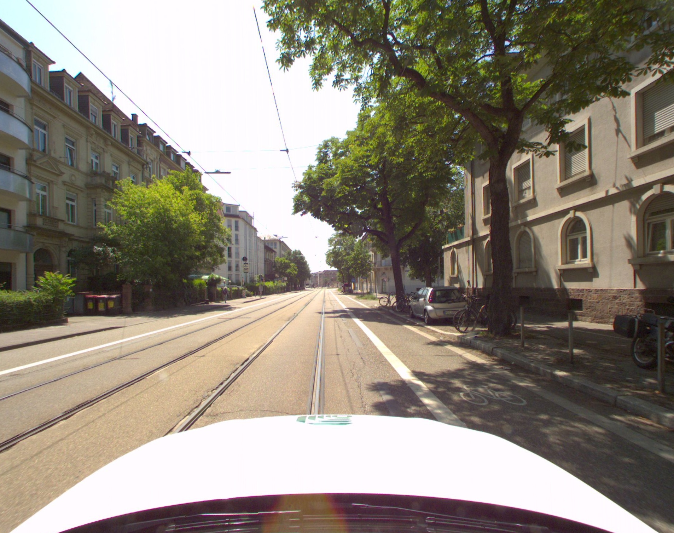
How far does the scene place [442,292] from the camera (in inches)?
533

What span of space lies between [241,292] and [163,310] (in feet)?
78.6

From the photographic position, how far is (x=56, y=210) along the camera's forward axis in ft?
70.1

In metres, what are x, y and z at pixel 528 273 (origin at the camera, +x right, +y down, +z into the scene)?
(8.31, 0.34, 15.47)

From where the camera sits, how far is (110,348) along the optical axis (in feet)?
26.8

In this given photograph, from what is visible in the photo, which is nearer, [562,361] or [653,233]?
[562,361]

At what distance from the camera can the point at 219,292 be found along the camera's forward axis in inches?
1403

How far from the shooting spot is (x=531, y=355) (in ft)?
22.1

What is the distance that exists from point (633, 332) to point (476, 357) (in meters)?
2.52

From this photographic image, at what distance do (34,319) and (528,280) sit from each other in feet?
67.0

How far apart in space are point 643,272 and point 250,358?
10894mm

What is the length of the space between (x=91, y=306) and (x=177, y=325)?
875cm

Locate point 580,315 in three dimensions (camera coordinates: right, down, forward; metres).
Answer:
(8.35, 1.68, 12.23)

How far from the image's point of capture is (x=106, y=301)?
58.5ft

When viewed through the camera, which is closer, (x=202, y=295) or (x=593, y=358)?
(x=593, y=358)

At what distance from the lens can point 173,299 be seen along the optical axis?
25.0 m

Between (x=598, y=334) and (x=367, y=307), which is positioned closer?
(x=598, y=334)

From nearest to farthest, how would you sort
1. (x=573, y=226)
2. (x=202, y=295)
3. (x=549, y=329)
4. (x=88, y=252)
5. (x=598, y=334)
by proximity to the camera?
(x=598, y=334) → (x=549, y=329) → (x=573, y=226) → (x=88, y=252) → (x=202, y=295)

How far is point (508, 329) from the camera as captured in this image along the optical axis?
9.20 m

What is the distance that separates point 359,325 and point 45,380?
29.3 ft

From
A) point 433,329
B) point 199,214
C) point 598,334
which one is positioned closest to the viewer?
point 598,334

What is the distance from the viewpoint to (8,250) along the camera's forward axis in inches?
696

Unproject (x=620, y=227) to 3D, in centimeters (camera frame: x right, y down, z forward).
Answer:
(839, -112, 1078)
